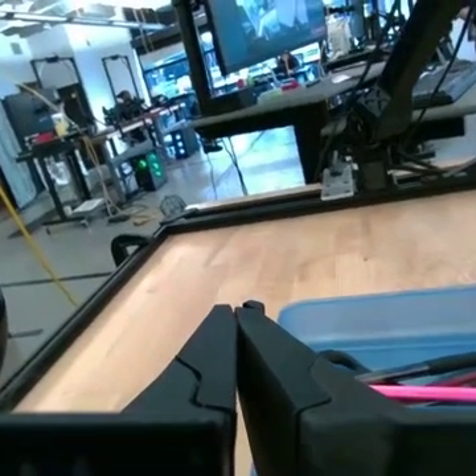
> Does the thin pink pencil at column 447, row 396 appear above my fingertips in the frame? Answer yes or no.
No.
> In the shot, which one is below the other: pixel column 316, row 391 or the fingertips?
Pixel column 316, row 391 appears below the fingertips in the shot.
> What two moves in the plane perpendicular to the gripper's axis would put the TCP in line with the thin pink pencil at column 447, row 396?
Move 16 centimeters to the right and 13 centimeters down.
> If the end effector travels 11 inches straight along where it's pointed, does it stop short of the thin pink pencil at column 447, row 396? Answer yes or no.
no
